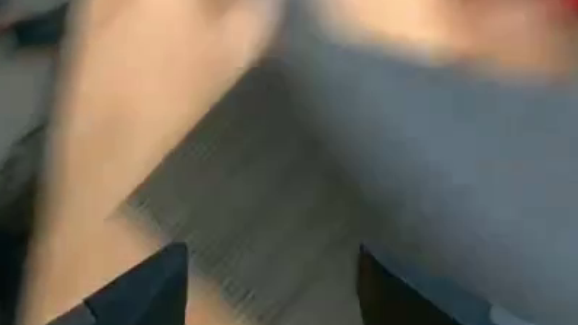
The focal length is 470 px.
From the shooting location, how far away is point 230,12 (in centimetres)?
50.2

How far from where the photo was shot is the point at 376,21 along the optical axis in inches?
17.75

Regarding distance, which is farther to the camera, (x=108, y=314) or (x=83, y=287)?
(x=83, y=287)

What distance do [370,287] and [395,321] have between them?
12 mm

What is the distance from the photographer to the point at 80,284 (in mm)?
392

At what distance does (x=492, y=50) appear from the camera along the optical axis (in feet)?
1.335

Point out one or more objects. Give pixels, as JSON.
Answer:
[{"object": "mat", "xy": [476, 232]}]

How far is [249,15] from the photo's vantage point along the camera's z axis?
49.3 centimetres

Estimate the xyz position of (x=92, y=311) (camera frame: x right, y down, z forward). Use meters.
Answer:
(-0.030, 0.023, 0.068)

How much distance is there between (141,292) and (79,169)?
1.379 ft

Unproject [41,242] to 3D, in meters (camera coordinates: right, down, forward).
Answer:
(-0.234, 0.075, 0.423)

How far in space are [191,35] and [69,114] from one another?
15.6cm

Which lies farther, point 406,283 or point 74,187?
point 74,187

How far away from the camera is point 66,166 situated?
0.459 m

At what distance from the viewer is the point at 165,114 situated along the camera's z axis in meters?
0.458

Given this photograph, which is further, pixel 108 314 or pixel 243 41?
pixel 243 41

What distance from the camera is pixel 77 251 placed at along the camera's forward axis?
409 mm
